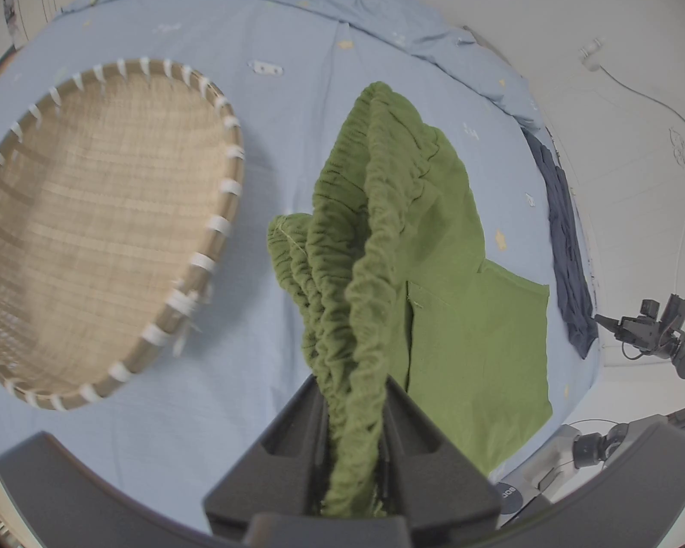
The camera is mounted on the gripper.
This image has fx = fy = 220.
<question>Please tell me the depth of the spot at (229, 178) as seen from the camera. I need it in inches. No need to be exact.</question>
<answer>5 inches</answer>
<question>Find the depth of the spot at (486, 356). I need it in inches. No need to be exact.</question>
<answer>10 inches</answer>
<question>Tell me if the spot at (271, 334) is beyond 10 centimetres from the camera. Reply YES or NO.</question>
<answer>YES</answer>
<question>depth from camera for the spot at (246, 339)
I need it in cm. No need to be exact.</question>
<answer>18 centimetres</answer>
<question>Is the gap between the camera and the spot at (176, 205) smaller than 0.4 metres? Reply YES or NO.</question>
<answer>YES</answer>
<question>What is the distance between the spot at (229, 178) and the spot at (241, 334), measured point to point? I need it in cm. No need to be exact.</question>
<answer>12 centimetres</answer>
